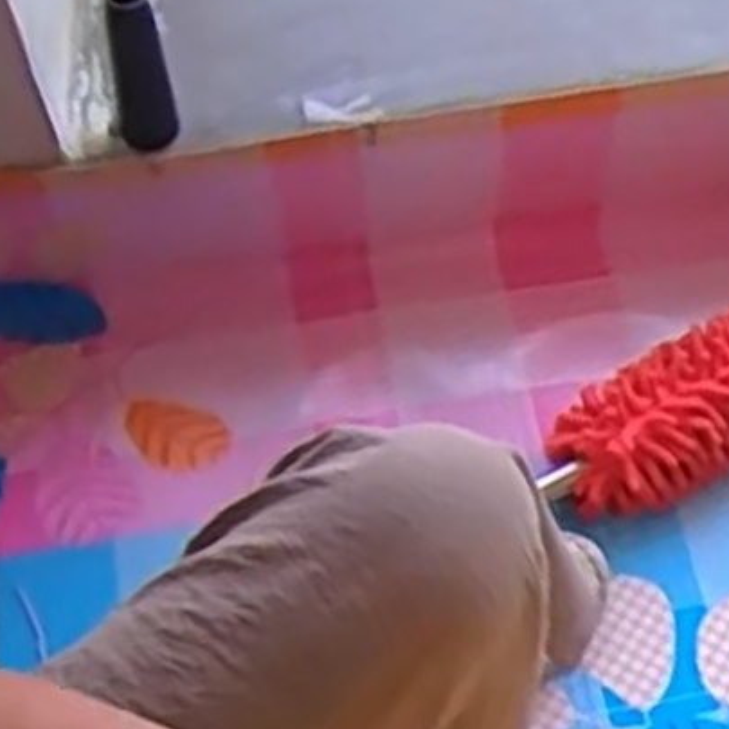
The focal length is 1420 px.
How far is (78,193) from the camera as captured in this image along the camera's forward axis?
0.914m

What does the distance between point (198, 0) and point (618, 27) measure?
0.917 feet

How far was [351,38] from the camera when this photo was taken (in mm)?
919

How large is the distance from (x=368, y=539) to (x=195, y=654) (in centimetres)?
6.5

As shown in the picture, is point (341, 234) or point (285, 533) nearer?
point (285, 533)

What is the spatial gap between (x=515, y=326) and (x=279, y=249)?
0.622 feet

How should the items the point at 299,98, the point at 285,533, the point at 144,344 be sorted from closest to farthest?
the point at 285,533 < the point at 299,98 < the point at 144,344

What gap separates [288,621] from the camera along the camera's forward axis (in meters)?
0.446

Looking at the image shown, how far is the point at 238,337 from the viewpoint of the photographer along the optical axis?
1.007 meters

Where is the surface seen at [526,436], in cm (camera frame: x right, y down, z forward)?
(11.4, 5.0, 98.7)

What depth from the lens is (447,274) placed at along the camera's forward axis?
1007mm

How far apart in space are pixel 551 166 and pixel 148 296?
29.0 centimetres

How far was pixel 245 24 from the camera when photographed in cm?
93.8

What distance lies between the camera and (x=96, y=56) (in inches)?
36.04

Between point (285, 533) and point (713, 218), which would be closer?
point (285, 533)

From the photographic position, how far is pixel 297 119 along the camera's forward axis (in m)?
0.902

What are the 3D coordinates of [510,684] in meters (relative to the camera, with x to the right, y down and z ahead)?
(0.052, 0.114, 0.501)

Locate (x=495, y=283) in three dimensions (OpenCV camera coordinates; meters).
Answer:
(0.095, -0.058, 1.013)

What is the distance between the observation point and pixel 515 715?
1.707 feet

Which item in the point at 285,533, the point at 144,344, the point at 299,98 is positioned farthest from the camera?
the point at 144,344

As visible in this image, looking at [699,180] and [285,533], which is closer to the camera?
[285,533]

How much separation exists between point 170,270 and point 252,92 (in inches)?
5.25

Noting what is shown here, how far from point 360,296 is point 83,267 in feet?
0.629
